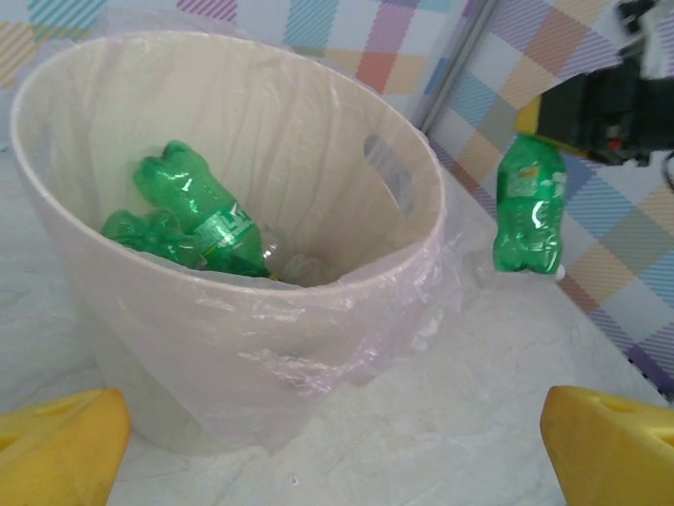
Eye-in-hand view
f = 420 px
Say which of the thin plastic liner @ (x=223, y=361) and the green bottle @ (x=532, y=171) is closer to the gripper's fingertips.
Answer:
thin plastic liner
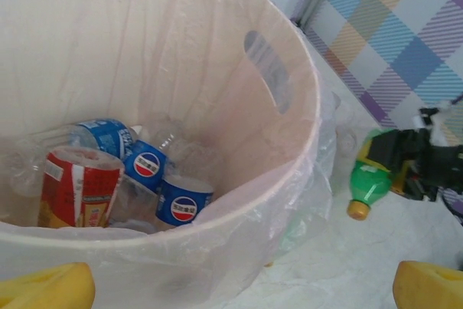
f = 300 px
Say which of the green bottle and the thin plastic liner is closer to the gripper's fingertips.
Answer:
thin plastic liner
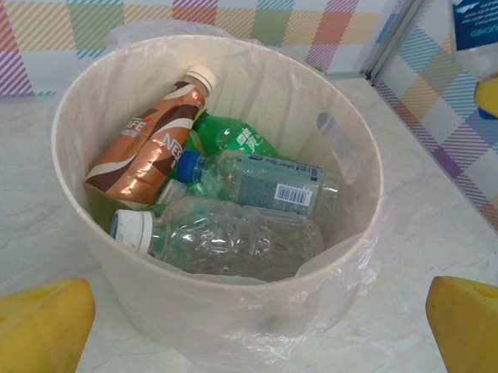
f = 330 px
Say which of the blue cap @ (x=189, y=171) and the green bottle @ (x=221, y=132) is closer to the gripper's fingertips.
Answer:
blue cap
